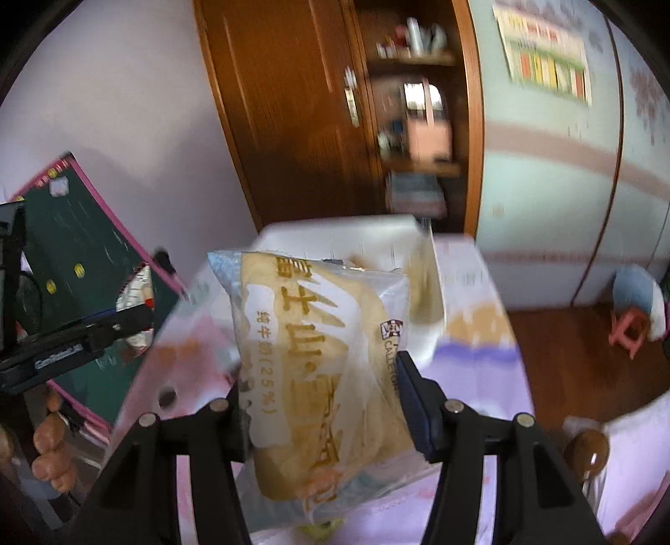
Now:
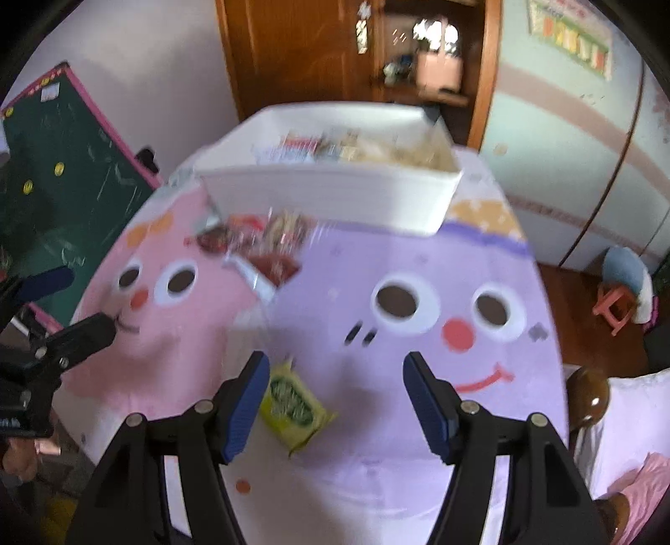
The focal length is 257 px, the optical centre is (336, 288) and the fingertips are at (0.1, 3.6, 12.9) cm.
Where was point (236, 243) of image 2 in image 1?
[258, 380]
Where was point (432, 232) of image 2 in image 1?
[427, 364]
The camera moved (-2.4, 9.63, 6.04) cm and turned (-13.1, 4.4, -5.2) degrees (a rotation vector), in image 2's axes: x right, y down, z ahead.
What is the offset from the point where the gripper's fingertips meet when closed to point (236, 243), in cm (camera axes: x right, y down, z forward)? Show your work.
In image 1: (258, 380)
Lens distortion: too large to triangulate
Depth: about 28.1 cm
Right of the camera: about -11.6 cm
Down from the camera: about -5.3 cm
Offset = (right, down, depth) - fingertips = (-11.6, -5.3, 28.1) - (0.1, 3.6, 12.9) = (-11.7, -8.9, 15.2) cm
Between the fingers? no
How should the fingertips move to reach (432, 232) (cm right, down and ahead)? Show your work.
In image 1: (427, 364)
Lens distortion: too large to triangulate
Depth: about 27.8 cm
Right of the camera: about 11.2 cm
Down from the camera: about -6.5 cm
Offset = (right, down, depth) - fingertips = (11.2, -6.5, 27.8) - (0.1, 3.6, 12.9) = (11.1, -10.1, 14.9) cm
Between the fingers? no
